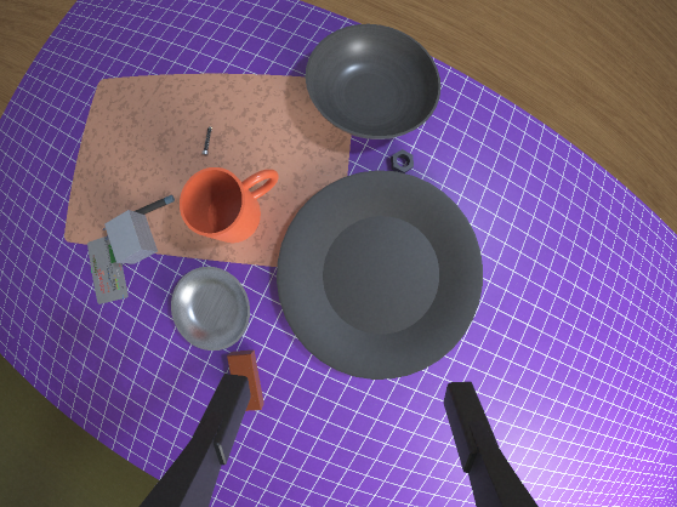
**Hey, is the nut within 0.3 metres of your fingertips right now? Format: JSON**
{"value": false}

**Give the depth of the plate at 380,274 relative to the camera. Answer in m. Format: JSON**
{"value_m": 0.417}

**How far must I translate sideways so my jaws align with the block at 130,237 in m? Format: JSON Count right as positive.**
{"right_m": -0.257}

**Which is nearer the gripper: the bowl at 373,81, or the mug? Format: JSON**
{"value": "mug"}

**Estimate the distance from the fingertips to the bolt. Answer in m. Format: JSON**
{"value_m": 0.392}

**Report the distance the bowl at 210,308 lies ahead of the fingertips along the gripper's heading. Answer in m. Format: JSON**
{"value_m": 0.268}

